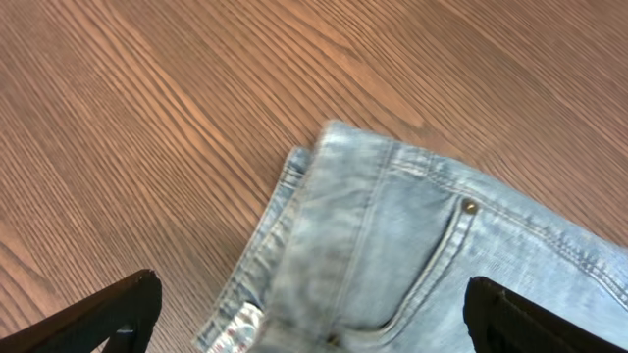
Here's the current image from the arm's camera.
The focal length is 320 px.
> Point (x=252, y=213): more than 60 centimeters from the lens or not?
no
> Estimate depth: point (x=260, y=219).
The camera is 23.2 centimeters from point (x=260, y=219).
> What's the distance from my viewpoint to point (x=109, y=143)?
Roughly 24.5 centimeters.
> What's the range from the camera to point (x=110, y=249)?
Depth: 22.9 centimeters.
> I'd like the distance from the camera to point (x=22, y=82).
25.6 centimeters, roughly.
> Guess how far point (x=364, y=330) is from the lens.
Maybe 21.6 centimeters.
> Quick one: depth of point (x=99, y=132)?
Approximately 24.7 centimeters.
